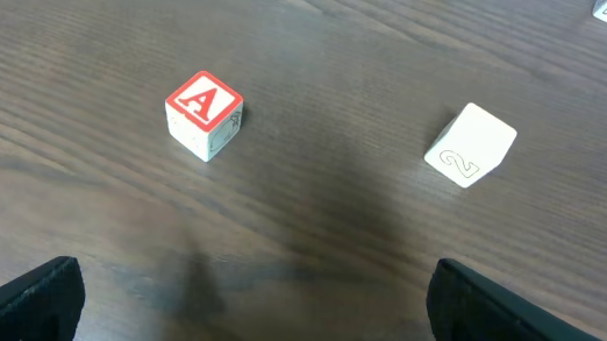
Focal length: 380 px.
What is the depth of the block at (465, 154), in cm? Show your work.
True size: about 4.1 cm
Edges: (449, 177), (493, 117)
Apparent size = sqrt((493 - 449)^2 + (177 - 117)^2) = 74 px
Depth = focal length * true size / apparent size = 380 * 4.1 / 74 = 21.1 cm
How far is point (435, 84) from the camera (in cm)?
26.1
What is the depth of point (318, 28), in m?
0.277
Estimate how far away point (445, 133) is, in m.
0.214
